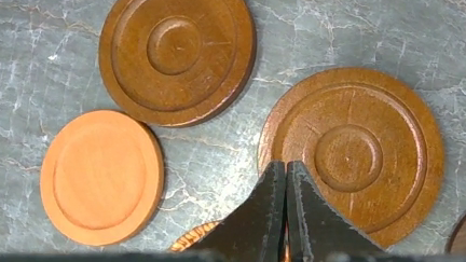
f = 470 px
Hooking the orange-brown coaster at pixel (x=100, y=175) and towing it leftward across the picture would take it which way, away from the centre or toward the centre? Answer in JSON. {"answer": "away from the centre"}
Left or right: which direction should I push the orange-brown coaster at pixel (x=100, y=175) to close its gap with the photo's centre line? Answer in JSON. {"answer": "right"}
